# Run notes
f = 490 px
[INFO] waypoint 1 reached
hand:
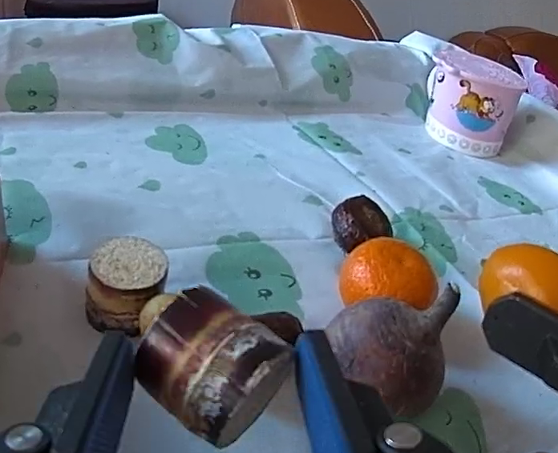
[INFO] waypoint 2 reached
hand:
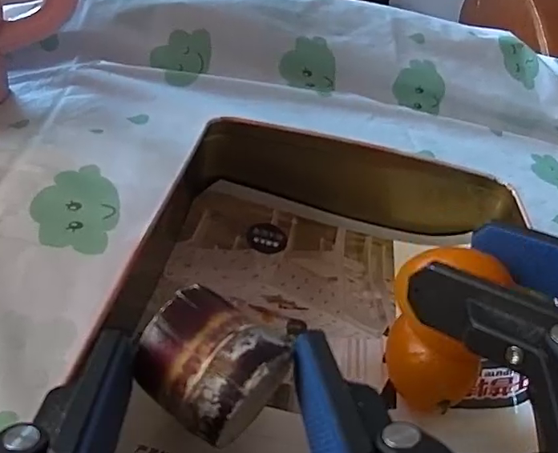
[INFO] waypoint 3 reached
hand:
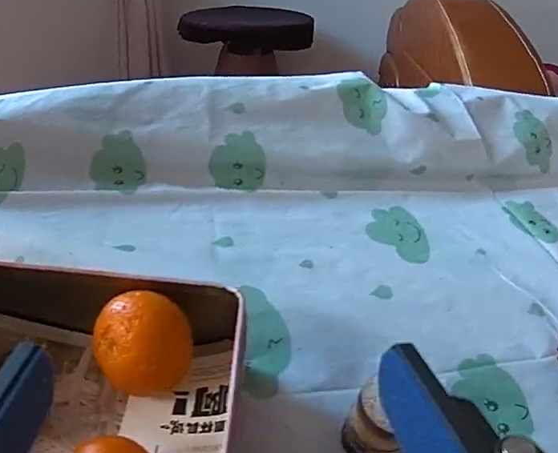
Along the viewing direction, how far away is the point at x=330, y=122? about 39.9 cm
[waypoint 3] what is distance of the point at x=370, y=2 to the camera about 226.7 cm
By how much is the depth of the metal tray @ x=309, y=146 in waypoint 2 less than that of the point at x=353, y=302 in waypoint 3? 5.0 cm
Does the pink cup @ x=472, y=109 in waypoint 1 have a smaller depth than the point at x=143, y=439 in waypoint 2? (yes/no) no
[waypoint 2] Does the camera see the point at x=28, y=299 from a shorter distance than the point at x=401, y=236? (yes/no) yes
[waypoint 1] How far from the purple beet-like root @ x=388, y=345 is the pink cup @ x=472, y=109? about 35.0 cm
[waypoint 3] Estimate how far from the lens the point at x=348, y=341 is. about 24.9 cm
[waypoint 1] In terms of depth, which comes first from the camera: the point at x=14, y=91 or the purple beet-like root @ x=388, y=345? the purple beet-like root @ x=388, y=345
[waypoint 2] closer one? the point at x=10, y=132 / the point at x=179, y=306 the point at x=179, y=306
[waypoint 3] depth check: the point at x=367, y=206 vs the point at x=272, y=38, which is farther the point at x=272, y=38
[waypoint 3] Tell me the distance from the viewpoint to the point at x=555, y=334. about 25.7 cm
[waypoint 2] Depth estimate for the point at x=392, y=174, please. about 22.9 cm
